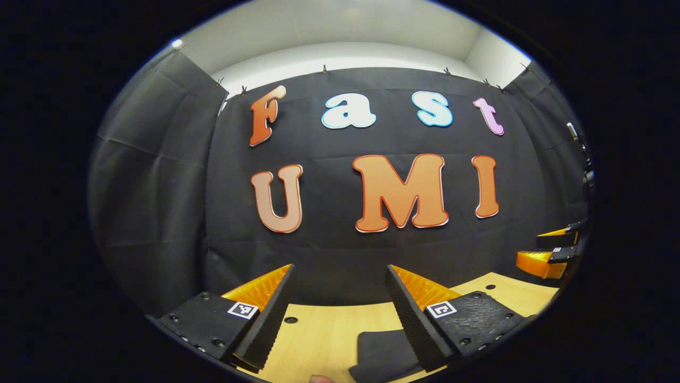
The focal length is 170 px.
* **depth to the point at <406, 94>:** 63.2 cm
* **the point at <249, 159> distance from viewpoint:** 73.7 cm
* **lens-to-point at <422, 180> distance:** 60.2 cm
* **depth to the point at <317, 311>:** 58.8 cm
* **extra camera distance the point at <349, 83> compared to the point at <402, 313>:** 61.0 cm
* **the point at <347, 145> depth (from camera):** 65.4 cm
